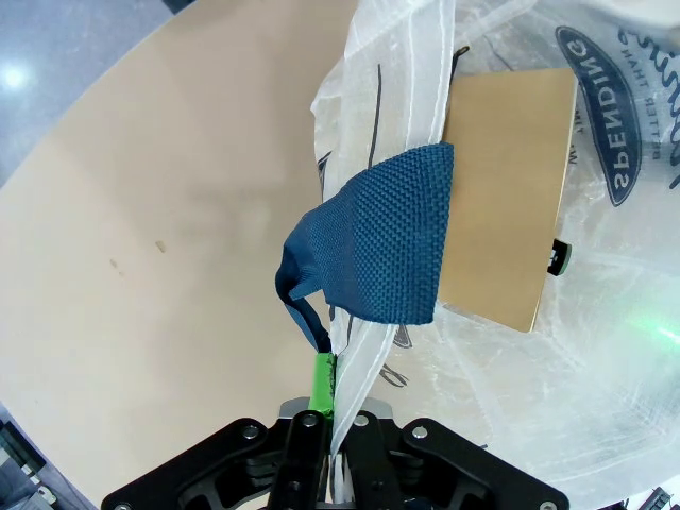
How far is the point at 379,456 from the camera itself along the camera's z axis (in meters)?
0.090

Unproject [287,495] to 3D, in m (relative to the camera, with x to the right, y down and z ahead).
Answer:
(-0.011, 0.052, 0.074)

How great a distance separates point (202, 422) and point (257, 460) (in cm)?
34.6

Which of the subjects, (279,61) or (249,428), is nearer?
(249,428)

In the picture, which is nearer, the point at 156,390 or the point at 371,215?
the point at 371,215

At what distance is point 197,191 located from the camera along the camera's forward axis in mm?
345

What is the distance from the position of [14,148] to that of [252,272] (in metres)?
0.325

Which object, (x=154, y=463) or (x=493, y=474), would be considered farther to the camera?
(x=154, y=463)

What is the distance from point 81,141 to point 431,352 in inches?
16.71

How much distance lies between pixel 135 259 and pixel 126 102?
0.160m

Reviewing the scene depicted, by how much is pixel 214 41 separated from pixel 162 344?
311 millimetres

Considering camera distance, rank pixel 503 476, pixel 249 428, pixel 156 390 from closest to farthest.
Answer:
pixel 503 476, pixel 249 428, pixel 156 390

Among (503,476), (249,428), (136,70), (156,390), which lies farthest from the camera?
(156,390)

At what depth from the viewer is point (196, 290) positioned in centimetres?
36.1

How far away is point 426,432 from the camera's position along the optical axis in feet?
0.323

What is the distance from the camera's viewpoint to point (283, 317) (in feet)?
1.222

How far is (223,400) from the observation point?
0.383m

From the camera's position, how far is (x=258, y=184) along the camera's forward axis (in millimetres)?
349

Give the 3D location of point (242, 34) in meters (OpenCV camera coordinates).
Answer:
(-0.094, -0.219, 0.322)

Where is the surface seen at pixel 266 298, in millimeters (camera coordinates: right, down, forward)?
(-71, 37, 368)

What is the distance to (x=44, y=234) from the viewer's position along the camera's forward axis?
0.335 metres

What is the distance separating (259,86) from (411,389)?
1.102ft

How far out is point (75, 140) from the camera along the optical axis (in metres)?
0.323
